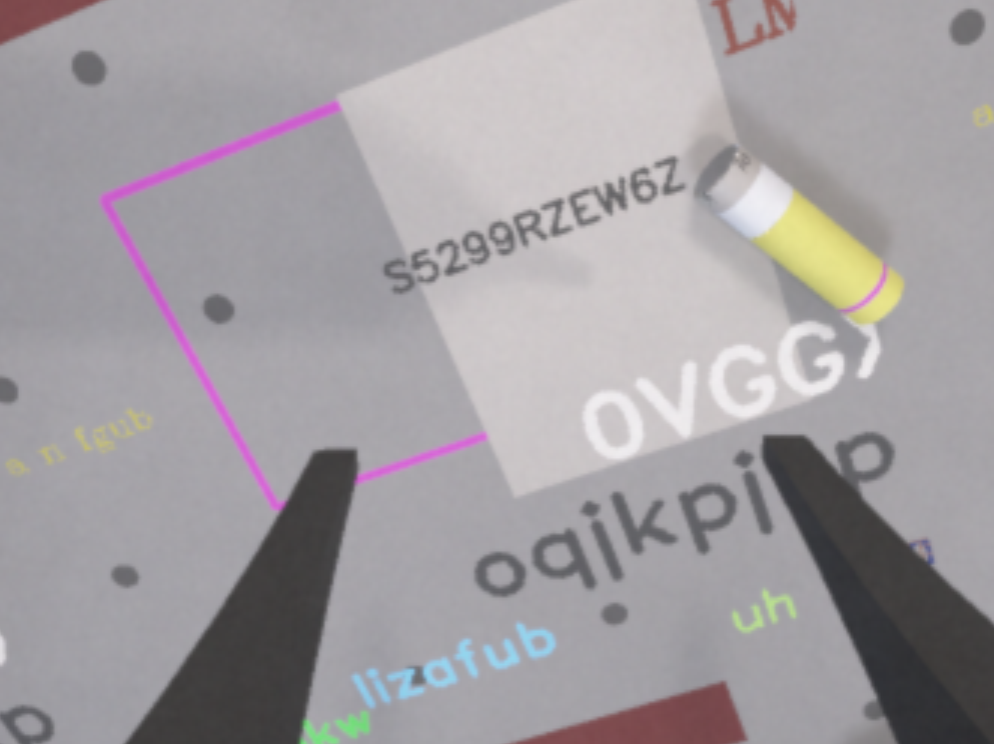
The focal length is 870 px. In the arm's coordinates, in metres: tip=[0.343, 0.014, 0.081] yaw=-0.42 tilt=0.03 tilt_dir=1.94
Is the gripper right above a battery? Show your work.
Battery: pixel (797, 235)
Going straight down, the gripper lands at: (544, 311)
Gap right in the image ≈ 0.054 m
Gap up in the image ≈ 0.022 m
Image right, in the arm's axes = (cos(yaw), sin(yaw)) = (cos(-0.42), sin(-0.42)) = (0.913, -0.408)
Image up, in the arm's axes = (-sin(yaw), cos(yaw)) = (0.408, 0.913)
Move = gap right · image right + gap up · image up = 0.054 · (0.913, -0.408) + 0.022 · (0.408, 0.913) = (0.058, -0.002) m
New position = tip + move = (0.343, 0.014) + (0.058, -0.002) = (0.401, 0.012) m
Length of the move = √(0.058² + (-0.002)²) = 0.058 m
Lined up (within 0.02 m)? 0.058 ≥ 0.02, so no
